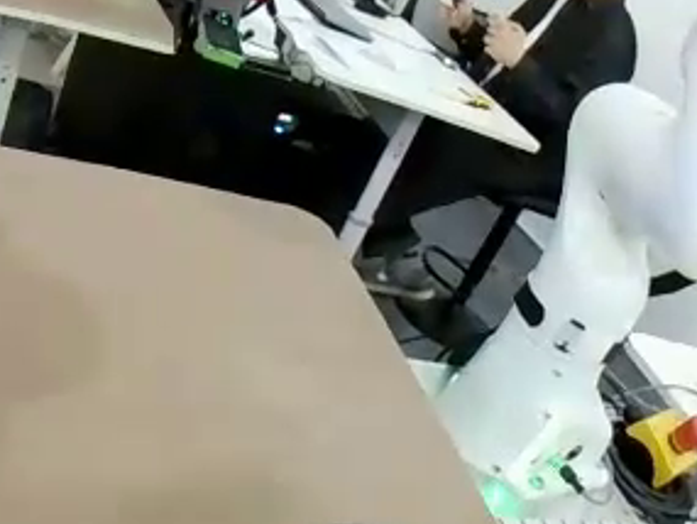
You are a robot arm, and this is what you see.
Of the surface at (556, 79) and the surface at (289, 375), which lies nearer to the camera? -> the surface at (289, 375)
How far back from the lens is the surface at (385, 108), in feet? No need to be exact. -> 7 feet
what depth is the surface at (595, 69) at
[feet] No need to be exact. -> 8 feet
